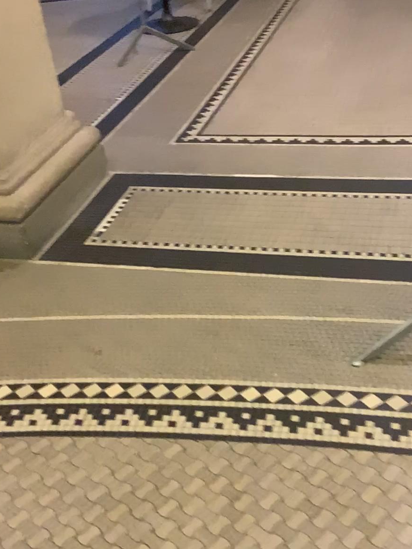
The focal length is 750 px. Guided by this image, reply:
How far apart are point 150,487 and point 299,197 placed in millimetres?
1479

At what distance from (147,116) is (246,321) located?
188 centimetres

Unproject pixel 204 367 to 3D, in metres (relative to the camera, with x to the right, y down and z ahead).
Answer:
(-0.01, 0.25, 2.04)

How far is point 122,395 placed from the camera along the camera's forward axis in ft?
6.52

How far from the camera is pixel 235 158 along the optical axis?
3.24 m

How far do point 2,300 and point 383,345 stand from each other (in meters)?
1.23

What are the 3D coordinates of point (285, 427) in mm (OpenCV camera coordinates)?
(193, 373, 1821)

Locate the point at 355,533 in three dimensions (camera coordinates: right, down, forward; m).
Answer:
(0.31, 0.54, 1.53)

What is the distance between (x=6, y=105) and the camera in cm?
263

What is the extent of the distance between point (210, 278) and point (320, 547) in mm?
1089

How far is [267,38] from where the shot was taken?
482 cm

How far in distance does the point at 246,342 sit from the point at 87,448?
21.3 inches

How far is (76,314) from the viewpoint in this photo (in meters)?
2.35

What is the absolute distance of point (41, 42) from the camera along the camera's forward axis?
9.32ft

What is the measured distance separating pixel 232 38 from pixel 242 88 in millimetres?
1040

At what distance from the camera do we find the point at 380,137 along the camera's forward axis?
10.7ft

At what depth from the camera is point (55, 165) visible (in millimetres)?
2887

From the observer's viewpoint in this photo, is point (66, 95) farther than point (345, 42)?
No

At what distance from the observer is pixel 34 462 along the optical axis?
71.9 inches
